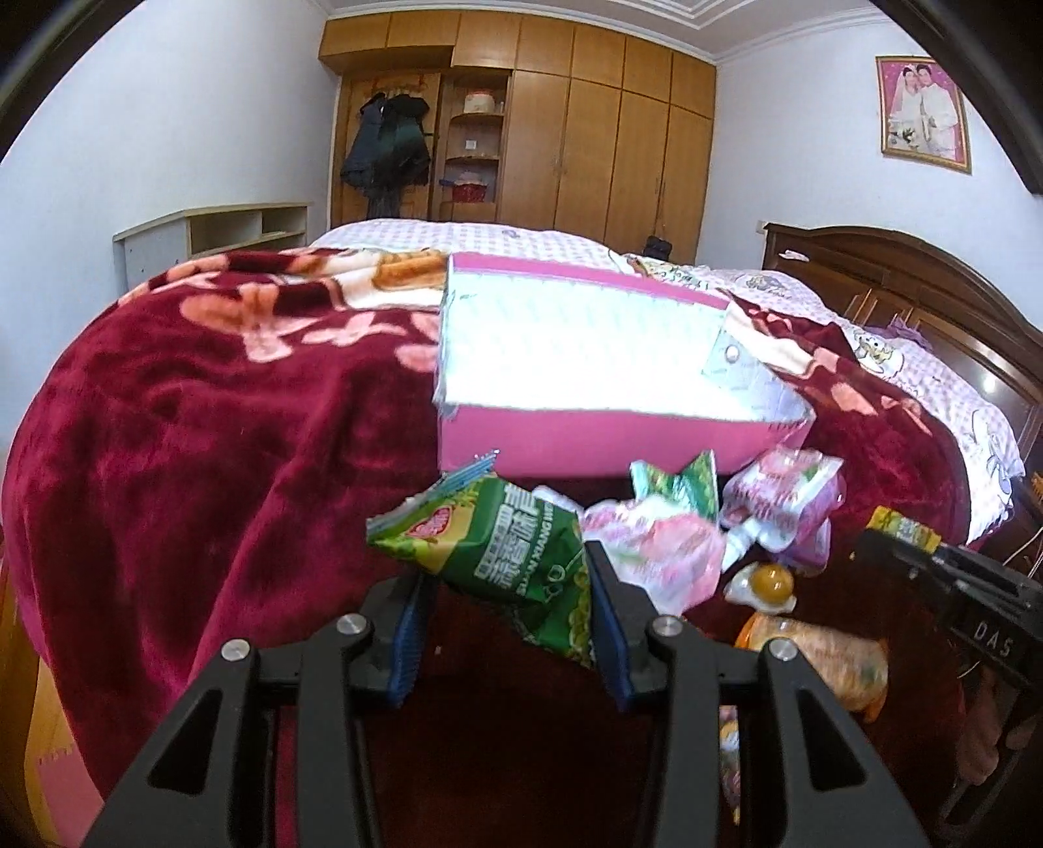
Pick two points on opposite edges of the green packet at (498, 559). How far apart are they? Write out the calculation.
Physical size ≈ 2.9 cm
Edge pixels: (475, 597), (537, 497)
Size in pixels = √((537 − 475)² + (597 − 497)²) = 118 px
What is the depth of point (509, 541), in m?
0.091
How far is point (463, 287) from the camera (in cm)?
31.2
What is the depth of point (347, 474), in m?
0.216
